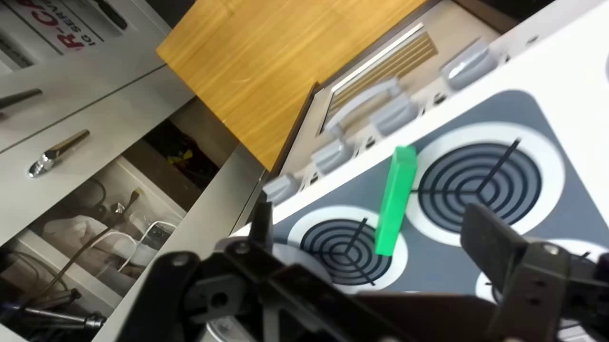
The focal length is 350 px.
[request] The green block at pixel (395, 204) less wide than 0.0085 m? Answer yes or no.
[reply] No.
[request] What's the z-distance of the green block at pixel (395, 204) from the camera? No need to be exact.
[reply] 27 cm.
